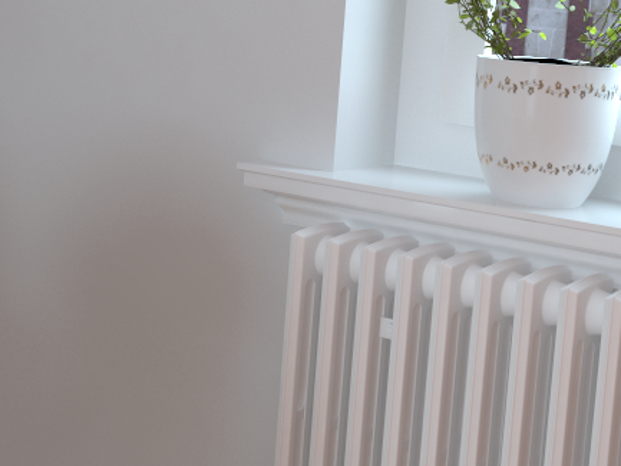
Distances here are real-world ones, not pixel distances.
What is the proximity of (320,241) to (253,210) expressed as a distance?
22cm

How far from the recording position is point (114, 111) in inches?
90.7

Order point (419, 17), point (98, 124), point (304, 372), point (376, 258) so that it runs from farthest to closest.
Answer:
1. point (98, 124)
2. point (419, 17)
3. point (304, 372)
4. point (376, 258)

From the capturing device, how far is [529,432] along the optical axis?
1.77m

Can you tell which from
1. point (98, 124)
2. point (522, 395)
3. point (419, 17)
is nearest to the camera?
point (522, 395)

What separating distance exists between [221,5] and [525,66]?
611mm

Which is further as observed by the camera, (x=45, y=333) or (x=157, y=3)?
(x=45, y=333)

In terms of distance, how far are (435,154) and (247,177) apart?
32cm

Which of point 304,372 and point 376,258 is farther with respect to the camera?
point 304,372

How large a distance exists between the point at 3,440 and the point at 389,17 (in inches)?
45.4

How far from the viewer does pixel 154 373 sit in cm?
231

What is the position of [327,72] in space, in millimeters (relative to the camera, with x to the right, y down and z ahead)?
(28, -257, 2023)

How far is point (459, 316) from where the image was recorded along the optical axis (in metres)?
1.82

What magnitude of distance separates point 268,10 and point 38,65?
554 millimetres

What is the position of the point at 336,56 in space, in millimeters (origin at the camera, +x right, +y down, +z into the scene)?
(41, -281, 2009)

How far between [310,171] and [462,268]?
0.34 m

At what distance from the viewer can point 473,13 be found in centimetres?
187

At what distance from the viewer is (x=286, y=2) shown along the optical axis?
206 cm

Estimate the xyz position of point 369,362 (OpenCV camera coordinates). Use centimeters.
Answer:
(9, 19, 188)

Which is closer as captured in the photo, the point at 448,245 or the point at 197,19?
the point at 448,245

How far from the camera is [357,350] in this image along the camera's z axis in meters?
1.88

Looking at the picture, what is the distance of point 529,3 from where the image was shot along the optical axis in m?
1.98

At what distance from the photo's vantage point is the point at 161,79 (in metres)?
2.23
